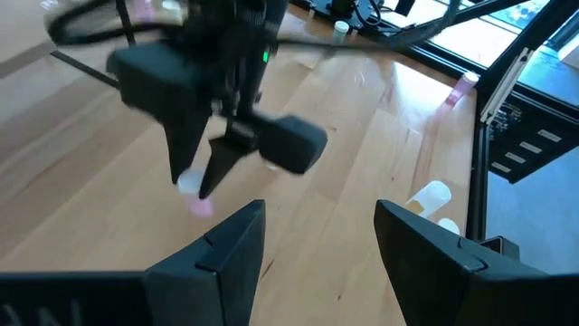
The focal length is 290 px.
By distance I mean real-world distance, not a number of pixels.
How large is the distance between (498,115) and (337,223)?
544 millimetres

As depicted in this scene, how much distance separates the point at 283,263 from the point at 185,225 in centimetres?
12.5

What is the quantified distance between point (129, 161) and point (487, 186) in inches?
21.81

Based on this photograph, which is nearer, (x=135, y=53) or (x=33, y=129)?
(x=135, y=53)

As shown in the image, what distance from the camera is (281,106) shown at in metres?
0.492

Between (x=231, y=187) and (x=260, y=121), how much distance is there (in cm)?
19.3

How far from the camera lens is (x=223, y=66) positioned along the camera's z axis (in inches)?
7.44

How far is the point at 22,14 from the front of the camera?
0.912ft

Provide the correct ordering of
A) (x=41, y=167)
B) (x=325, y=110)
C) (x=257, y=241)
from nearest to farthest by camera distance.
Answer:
(x=257, y=241) < (x=41, y=167) < (x=325, y=110)

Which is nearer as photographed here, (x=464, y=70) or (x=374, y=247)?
(x=374, y=247)

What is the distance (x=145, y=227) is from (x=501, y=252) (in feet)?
1.409

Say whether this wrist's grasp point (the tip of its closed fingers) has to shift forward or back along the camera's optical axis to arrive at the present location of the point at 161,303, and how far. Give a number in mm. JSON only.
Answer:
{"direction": "back", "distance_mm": 66}

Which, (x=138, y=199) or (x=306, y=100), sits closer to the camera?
(x=138, y=199)

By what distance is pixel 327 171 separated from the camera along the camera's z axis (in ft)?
1.436

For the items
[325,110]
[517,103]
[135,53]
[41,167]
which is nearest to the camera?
[135,53]

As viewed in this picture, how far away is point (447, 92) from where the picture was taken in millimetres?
624

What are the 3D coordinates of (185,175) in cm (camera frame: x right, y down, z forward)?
(-9.7, 0.8, 26.6)

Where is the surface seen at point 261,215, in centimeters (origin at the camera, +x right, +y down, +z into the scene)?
(-1.0, 1.6, 9.8)

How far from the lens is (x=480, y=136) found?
1.847 feet

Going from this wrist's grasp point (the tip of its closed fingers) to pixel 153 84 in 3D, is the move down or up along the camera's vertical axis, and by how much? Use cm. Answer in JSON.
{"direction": "up", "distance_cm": 6.4}

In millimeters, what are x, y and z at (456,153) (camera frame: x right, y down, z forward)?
(295, -22, 523)

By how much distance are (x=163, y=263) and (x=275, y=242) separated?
0.306 metres

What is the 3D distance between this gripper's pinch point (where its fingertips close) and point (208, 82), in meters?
0.115

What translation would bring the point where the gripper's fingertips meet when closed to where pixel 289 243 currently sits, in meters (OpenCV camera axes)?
(-0.014, 0.077, 0.255)

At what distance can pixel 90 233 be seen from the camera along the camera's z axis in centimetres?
32.2

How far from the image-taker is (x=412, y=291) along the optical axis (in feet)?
0.253

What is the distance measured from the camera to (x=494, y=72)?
601 mm
